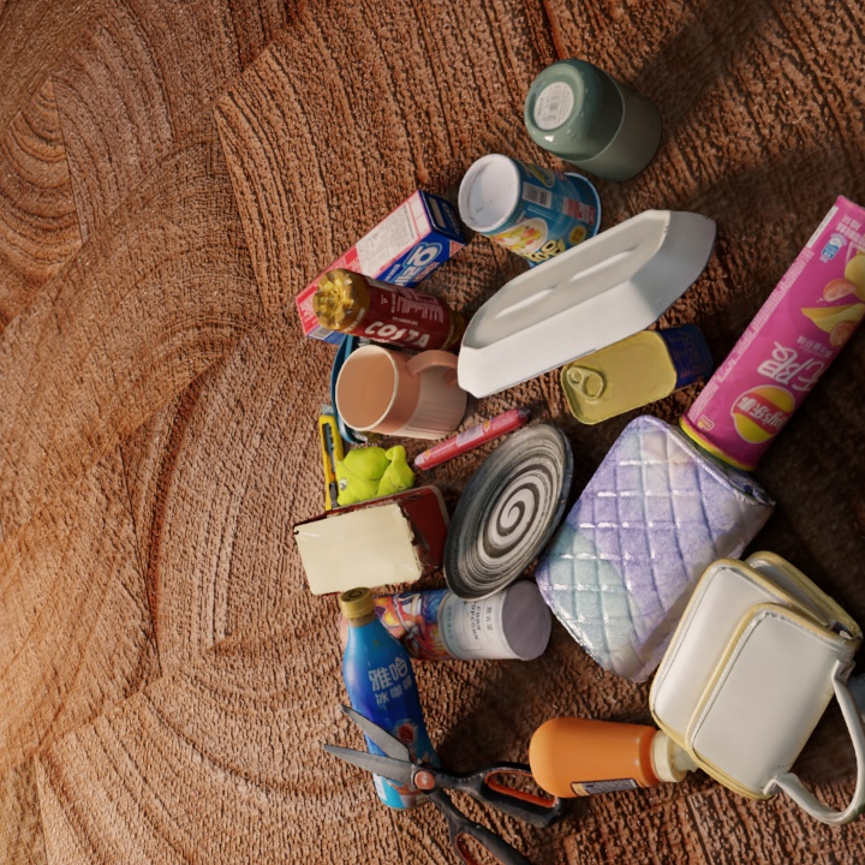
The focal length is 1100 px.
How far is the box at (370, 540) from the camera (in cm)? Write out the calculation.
Endpoints: (301, 560), (448, 522)
True size ≈ 15.2 cm
Size in the image = √((448 - 301)² + (560 - 522)²) = 152 px
Depth = focal length × true size / size in the image = 1100 × 15.2 / 152 = 110.0 cm
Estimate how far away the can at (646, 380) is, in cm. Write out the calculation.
Endpoints: (566, 399), (707, 343)
True size ≈ 12.6 cm
Size in the image = √((707 - 566)² + (399 - 343)²) = 152 px
Depth = focal length × true size / size in the image = 1100 × 12.6 / 152 = 91.2 cm
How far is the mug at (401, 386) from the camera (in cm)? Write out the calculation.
Endpoints: (335, 395), (467, 395)
True size ≈ 12.9 cm
Size in the image = 467 - 335 = 132 px
Depth = focal length × true size / size in the image = 1100 × 12.9 / 132 = 107.5 cm
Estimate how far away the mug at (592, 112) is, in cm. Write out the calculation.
Endpoints: (531, 83), (651, 159)
True size ≈ 12.7 cm
Size in the image = √((651 - 531)² + (159 - 83)²) = 142 px
Depth = focal length × true size / size in the image = 1100 × 12.7 / 142 = 98.4 cm
